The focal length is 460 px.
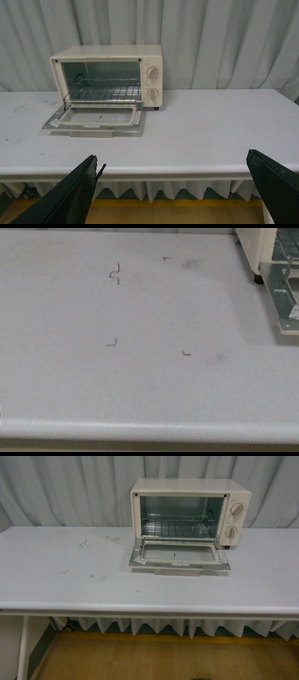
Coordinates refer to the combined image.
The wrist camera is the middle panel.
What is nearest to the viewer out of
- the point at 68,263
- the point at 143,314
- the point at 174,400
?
the point at 174,400

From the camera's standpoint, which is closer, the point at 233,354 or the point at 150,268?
the point at 233,354

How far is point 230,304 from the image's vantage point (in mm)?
631

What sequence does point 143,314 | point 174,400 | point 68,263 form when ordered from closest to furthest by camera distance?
point 174,400 < point 143,314 < point 68,263

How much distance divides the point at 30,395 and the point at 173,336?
0.618 ft

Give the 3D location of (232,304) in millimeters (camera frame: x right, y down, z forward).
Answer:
(114, -50, 632)

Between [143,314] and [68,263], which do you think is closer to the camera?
[143,314]

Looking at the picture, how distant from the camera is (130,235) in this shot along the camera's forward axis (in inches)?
32.39

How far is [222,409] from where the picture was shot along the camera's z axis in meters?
0.467

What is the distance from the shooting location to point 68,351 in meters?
0.529

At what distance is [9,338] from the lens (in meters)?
0.544

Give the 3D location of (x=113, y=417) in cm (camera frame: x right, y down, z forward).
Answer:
(-3.6, 7.5, 45.2)

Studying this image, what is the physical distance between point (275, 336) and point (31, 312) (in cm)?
31.5

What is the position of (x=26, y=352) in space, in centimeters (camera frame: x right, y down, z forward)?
(-14.2, 1.4, 52.4)

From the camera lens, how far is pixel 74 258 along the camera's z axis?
29.01 inches

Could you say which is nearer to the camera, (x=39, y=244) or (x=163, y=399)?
(x=163, y=399)

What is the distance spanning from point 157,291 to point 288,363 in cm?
21.7

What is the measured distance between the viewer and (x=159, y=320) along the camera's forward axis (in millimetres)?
590

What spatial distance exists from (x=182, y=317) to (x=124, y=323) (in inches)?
3.06

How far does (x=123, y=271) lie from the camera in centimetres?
70.6

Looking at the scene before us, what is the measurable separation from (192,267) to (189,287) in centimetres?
7.0

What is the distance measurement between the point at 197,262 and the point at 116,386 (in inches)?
13.01

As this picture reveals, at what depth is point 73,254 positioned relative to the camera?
748 mm
